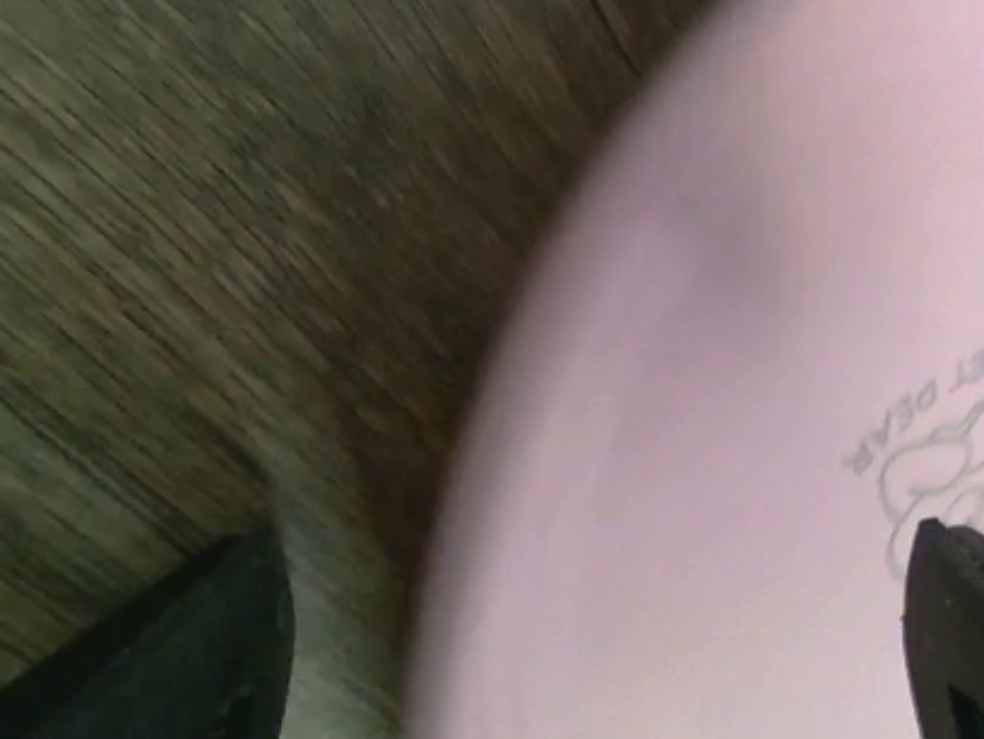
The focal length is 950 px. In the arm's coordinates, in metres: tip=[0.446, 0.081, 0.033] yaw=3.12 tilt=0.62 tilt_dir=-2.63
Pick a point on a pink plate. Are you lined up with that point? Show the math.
Pink plate: at (958, 234)
Going straight down, the gripper lands at: (519, 523)
Error right in the picture ≈ 0.071 m
Error up in the picture ≈ 0.029 m
Picture right, in the arm's axes = (cos(yaw), sin(yaw)) = (cos(3.12), sin(3.12)) = (-1.000, 0.022)
Picture up, in the arm's axes = (-sin(yaw), cos(yaw)) = (-0.022, -1.000)
Move = error right × picture right + error up × picture up = 0.071 × (-1.000, 0.022) + 0.029 × (-0.022, -1.000) = (-0.072, -0.027) m
New position = tip + move = (0.446, 0.081) + (-0.072, -0.027) = (0.374, 0.054) m
Distance to move = √((-0.072)² + (-0.027)²) = 0.077 m
Lined up (within 0.02 m)? 0.077 ≥ 0.02, so no
